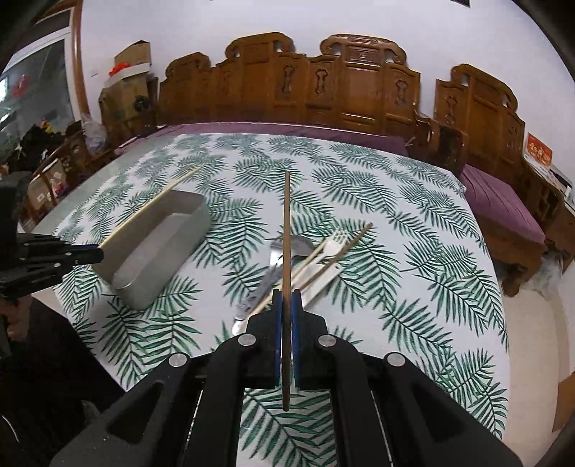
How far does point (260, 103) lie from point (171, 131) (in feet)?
2.384

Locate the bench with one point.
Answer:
(503, 206)

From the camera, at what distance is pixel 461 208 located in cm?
41.2

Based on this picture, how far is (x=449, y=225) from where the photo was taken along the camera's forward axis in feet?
1.209

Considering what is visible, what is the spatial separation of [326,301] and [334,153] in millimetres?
482

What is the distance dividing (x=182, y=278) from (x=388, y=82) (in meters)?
1.395

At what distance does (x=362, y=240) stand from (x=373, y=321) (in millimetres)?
143

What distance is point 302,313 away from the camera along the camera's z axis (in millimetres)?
101

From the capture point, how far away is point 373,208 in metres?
0.403

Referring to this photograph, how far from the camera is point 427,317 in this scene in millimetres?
237

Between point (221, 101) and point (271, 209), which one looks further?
point (221, 101)

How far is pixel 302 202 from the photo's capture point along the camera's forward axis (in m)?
0.419

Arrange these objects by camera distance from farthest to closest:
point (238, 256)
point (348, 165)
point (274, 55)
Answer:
point (274, 55) → point (348, 165) → point (238, 256)

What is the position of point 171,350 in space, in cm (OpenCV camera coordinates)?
(-13.6, 12.8, 21.6)

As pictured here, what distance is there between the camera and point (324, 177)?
49.3 centimetres

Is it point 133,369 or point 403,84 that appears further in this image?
point 403,84

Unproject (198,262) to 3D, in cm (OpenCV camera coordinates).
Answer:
(-13.1, 3.0, 31.6)

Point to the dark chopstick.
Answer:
(286,244)

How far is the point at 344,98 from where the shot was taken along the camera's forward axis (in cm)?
109.2
